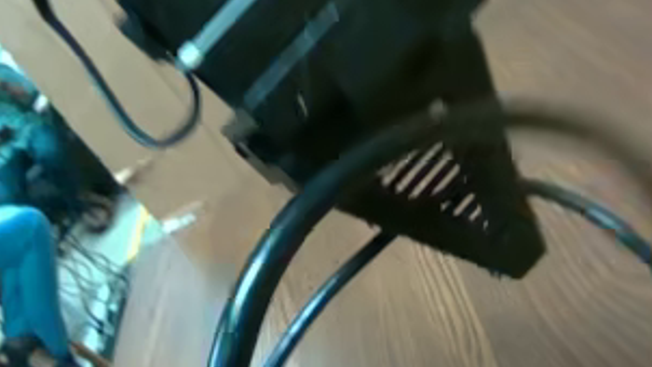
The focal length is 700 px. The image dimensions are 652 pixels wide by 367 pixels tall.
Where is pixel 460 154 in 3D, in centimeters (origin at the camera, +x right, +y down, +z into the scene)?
(3.9, -0.9, 21.5)

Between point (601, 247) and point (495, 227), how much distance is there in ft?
1.132

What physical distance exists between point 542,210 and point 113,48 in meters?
0.575

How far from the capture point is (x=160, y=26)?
0.652 ft

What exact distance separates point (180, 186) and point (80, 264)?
2136mm

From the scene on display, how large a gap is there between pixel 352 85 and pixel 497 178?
0.063 m

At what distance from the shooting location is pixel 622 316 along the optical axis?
0.480m

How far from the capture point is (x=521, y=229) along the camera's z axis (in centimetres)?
23.0

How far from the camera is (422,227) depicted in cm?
21.5

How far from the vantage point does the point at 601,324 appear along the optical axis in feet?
1.586

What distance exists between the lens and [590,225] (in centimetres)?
56.0

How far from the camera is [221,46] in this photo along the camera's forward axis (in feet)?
0.630

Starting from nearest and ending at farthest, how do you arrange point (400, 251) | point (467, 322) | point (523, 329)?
point (523, 329) → point (467, 322) → point (400, 251)

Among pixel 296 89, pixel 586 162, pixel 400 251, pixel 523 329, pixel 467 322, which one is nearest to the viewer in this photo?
pixel 296 89

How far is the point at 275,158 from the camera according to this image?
20.3 cm

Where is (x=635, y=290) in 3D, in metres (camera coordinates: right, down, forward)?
(0.202, 0.071, 0.491)

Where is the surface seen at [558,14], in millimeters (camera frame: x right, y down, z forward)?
(261, -193, 847)

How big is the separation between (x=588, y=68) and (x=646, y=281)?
0.974ft

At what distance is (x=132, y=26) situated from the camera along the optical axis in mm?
206

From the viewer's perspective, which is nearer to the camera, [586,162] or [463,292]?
[463,292]

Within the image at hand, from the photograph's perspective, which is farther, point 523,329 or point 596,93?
point 596,93

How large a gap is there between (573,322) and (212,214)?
567mm
